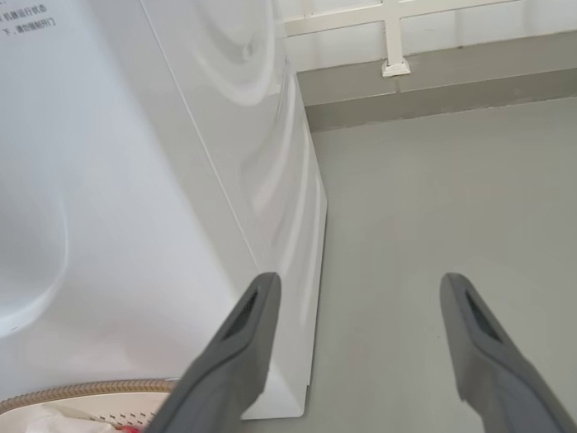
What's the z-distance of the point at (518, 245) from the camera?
564mm
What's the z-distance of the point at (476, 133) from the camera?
808mm
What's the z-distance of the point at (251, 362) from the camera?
77mm
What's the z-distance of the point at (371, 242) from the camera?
656mm
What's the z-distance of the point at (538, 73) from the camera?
818mm
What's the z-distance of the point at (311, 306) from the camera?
548mm
